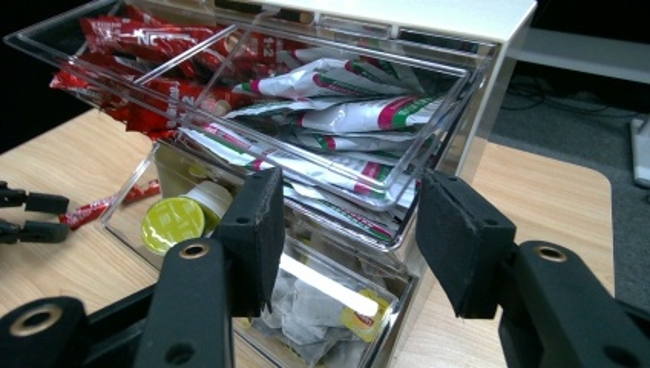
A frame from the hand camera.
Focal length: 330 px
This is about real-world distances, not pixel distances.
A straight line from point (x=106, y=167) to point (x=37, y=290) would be 195 millimetres long.
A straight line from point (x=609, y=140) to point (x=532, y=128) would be 312 millimetres long.
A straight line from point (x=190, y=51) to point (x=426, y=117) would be 142 millimetres long.
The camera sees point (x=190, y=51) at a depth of 195 millimetres.
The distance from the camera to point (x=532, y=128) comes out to 1591 millimetres.
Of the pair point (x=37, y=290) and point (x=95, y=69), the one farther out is point (x=37, y=290).
